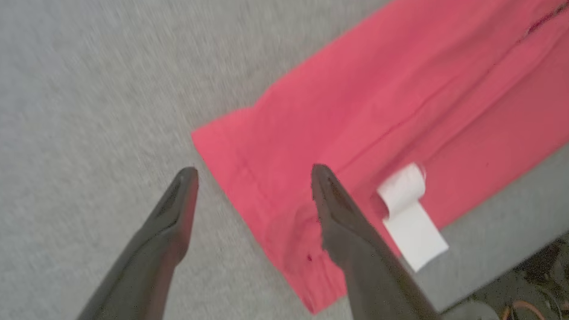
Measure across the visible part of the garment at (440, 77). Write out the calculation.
Actual size ≈ 13.3 cm
Endpoints: (390, 2), (510, 182)
Size in pixels = √((510 - 390)² + (182 - 2)²) = 216 px
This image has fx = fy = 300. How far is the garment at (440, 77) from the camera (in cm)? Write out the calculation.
Depth = focal length × actual size / size in pixels = 300 × 13.3 / 216 = 18.5 cm
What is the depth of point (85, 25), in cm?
16.0
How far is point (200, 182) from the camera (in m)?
0.161
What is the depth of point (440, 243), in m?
0.171
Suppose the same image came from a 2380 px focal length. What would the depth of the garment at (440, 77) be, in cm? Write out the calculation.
Depth = focal length × actual size / size in pixels = 2380 × 13.3 / 216 = 146.5 cm
